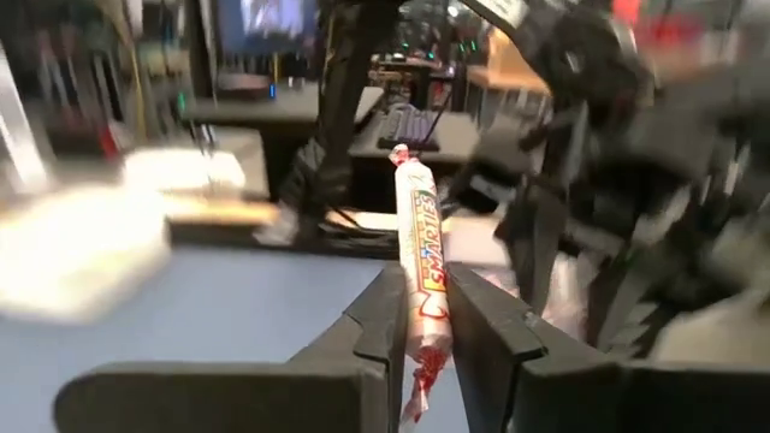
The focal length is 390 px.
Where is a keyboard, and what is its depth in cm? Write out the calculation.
Location: (407, 124)
Edge pixels: (380, 130), (428, 130)
Span in the image = 428 - 380 = 48 px
Actual span ≈ 14.1 cm
Depth = focal length · actual span / span in the image = 390 · 14.1 / 48 = 114.6 cm
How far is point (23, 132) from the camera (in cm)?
305.1
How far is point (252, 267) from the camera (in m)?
0.57
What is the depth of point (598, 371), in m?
0.04
